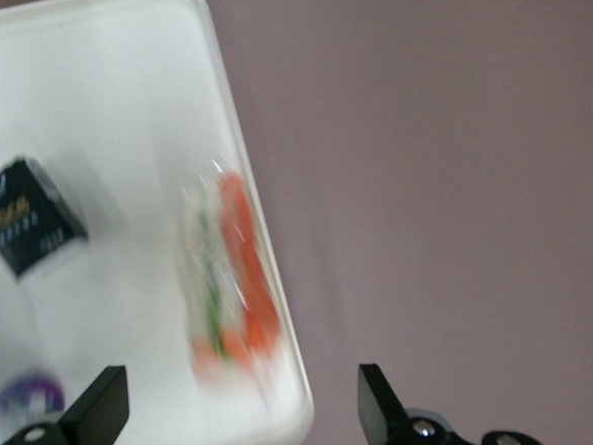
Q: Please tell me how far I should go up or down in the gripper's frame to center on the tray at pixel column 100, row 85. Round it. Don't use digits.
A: Fifteen centimetres up.
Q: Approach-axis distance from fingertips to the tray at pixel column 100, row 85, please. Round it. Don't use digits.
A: Eighteen centimetres.
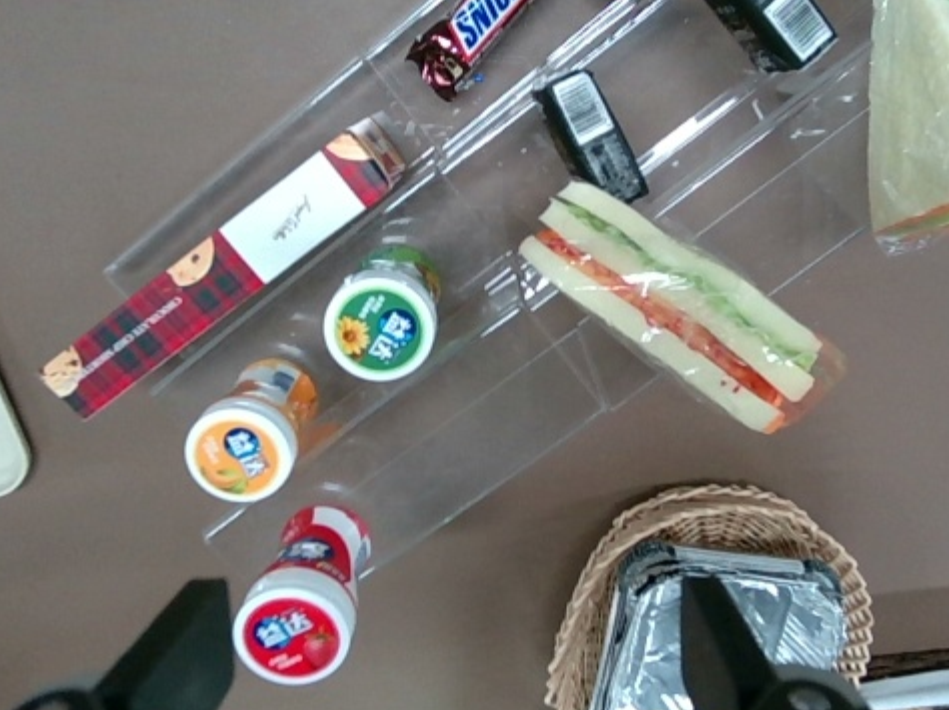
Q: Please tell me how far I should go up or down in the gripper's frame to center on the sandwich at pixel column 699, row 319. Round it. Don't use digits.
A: Three centimetres up.
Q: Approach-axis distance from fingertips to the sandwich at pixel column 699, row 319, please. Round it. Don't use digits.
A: Eighteen centimetres.
